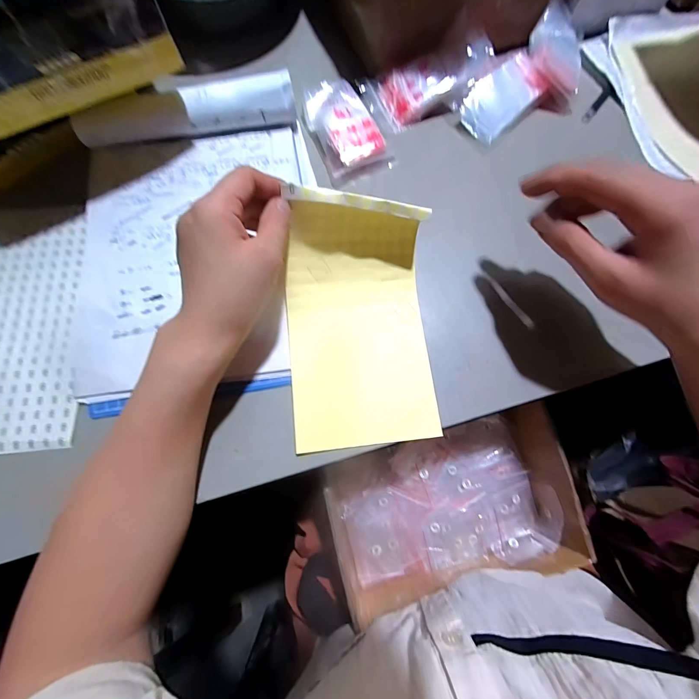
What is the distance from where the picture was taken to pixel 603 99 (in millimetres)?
381

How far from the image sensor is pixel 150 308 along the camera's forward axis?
301 mm

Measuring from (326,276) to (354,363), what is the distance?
8.5 centimetres

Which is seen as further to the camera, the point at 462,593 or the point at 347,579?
the point at 347,579

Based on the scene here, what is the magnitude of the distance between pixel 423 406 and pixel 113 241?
13.14 inches

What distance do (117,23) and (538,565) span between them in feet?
2.020

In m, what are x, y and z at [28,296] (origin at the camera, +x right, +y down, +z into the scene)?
(-0.304, -0.051, 0.308)

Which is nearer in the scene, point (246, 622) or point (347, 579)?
point (347, 579)

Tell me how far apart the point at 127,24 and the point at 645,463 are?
985 millimetres

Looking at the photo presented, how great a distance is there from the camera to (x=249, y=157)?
33.8 cm

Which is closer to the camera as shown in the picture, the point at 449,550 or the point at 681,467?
the point at 449,550

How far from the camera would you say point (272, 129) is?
13.67 inches

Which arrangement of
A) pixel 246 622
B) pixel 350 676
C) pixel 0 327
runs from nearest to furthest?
pixel 350 676, pixel 0 327, pixel 246 622

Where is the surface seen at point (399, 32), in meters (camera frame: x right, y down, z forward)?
(0.054, -0.339, 0.341)

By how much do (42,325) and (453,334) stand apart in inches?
15.05

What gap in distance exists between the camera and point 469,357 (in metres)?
0.301

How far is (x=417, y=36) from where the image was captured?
1.138 ft

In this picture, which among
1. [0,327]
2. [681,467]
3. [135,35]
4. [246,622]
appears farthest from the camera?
[246,622]

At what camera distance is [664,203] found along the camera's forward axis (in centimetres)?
18.7

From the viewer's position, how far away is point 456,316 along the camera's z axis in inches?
12.27

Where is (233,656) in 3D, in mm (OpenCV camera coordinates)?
(-313, 830, 892)

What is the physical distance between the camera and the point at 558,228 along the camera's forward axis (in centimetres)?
22.8

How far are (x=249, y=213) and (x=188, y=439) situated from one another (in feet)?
0.582
